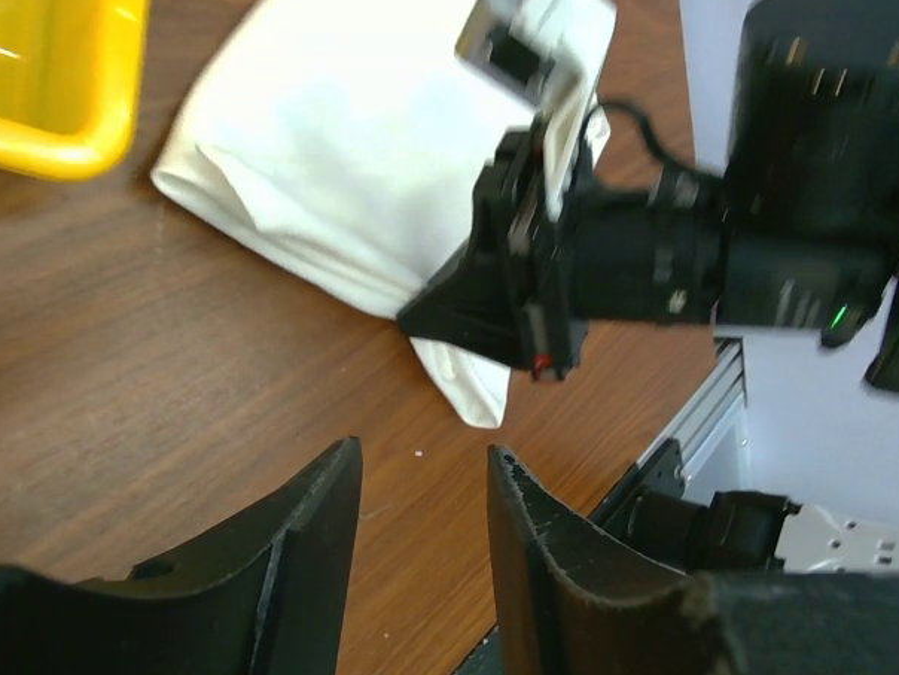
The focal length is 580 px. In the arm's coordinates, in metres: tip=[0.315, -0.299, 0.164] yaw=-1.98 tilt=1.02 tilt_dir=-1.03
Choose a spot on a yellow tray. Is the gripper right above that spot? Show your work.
Yellow tray: pixel (52, 60)
Going straight down, the gripper lands at: (199, 396)
Gap right in the picture ≈ -0.053 m
Gap up in the picture ≈ 0.122 m
Picture right, in the arm's axes = (cos(yaw), sin(yaw)) = (cos(-1.98), sin(-1.98)) = (-0.398, -0.917)
Picture up, in the arm's axes = (-sin(yaw), cos(yaw)) = (0.917, -0.398)
Move = gap right * picture right + gap up * picture up = -0.053 * (-0.398, -0.917) + 0.122 * (0.917, -0.398) = (0.133, 0.000) m
Goal = tip + move = (0.315, -0.299) + (0.133, 0.000) = (0.448, -0.299) m
Length of the move = sqrt(0.133^2 + 0.000^2) = 0.133 m
Lined up (within 0.02 m)? 0.133 >= 0.02, so no
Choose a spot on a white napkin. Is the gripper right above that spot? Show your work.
White napkin: pixel (334, 139)
Going straight down, the gripper lands at: (199, 396)
Gap right in the picture ≈ 0.068 m
Gap up in the picture ≈ 0.124 m
Picture right, in the arm's axes = (cos(yaw), sin(yaw)) = (cos(-1.98), sin(-1.98)) = (-0.398, -0.917)
Picture up, in the arm's axes = (-sin(yaw), cos(yaw)) = (0.917, -0.398)
Move = gap right * picture right + gap up * picture up = 0.068 * (-0.398, -0.917) + 0.124 * (0.917, -0.398) = (0.087, -0.112) m
Goal = tip + move = (0.315, -0.299) + (0.087, -0.112) = (0.402, -0.411) m
Length of the move = sqrt(0.087^2 + (-0.112)^2) = 0.142 m
Lined up (within 0.02 m)? 0.142 >= 0.02, so no
